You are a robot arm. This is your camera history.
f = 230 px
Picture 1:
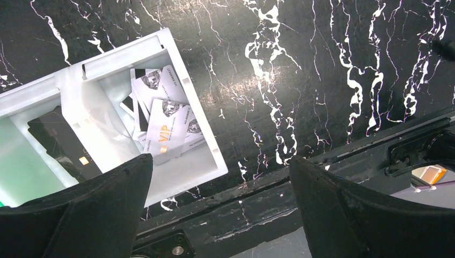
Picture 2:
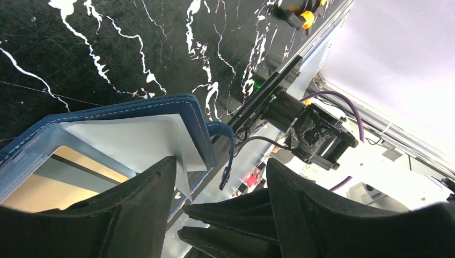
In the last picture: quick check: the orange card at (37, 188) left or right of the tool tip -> left
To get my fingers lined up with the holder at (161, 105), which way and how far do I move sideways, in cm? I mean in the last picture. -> left: 2.8
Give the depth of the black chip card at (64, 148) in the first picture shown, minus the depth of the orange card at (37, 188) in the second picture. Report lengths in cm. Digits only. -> 17.6
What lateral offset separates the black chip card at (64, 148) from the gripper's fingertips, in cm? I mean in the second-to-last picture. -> left: 20.7
